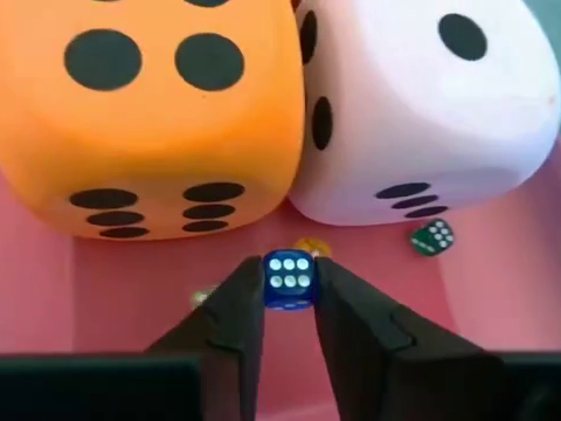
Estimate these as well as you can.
To put the pink die near column 422, row 105 dead centre, is aiming the camera a bit more to the right the correct fix? yes
Counting items across the picture from one side, which side, right or left, should you count from for the orange die near column 147, row 111 to be counted before the tiny blue die near column 289, row 271? left
Counting objects from the left edge of the photo, would the tiny blue die near column 289, row 271 be counted before the orange die near column 147, row 111? no
Shifting the gripper to the camera's left: is that moving closer to the tiny green die near column 431, row 237? no
Answer true or false: in the wrist camera view, the gripper is to the right of the tiny green die near column 431, row 237. false
